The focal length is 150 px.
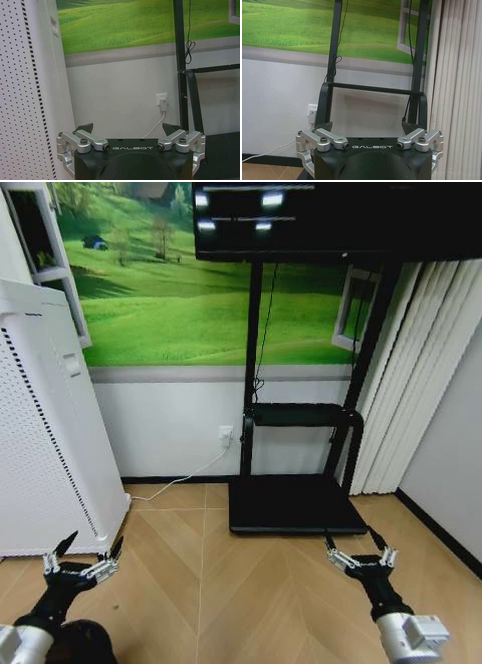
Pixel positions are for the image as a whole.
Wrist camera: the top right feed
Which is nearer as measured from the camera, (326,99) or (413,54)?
(326,99)

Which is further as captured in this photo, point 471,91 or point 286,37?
point 286,37

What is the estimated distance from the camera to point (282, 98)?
3.242ft

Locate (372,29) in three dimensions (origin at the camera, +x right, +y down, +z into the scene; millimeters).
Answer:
(88, -424, 1009)

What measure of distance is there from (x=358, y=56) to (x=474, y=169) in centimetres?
101.9

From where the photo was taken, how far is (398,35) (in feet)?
3.341

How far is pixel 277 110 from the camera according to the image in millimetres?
988

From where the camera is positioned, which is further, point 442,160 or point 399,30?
point 399,30

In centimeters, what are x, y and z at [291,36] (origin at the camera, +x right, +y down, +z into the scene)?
(-46.2, -37.1, 98.3)

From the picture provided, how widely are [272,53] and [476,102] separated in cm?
135.2

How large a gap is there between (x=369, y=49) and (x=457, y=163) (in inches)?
36.03

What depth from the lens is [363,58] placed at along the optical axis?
3.312 ft

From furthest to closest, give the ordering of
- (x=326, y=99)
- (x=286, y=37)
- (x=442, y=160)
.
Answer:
(x=286, y=37) > (x=442, y=160) > (x=326, y=99)

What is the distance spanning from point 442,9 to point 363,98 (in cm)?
75.4

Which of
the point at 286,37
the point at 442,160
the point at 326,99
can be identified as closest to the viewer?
the point at 326,99

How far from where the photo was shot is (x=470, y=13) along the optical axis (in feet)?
2.935

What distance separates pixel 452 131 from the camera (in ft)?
2.941

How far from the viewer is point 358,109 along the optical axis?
1014 mm

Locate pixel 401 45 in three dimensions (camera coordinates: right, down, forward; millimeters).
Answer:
(291, -324, 1021)

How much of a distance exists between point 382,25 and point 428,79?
47.7 cm

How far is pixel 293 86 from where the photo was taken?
3.249 ft

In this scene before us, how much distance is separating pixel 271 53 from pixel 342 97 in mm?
560

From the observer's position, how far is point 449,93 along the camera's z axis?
0.894 m
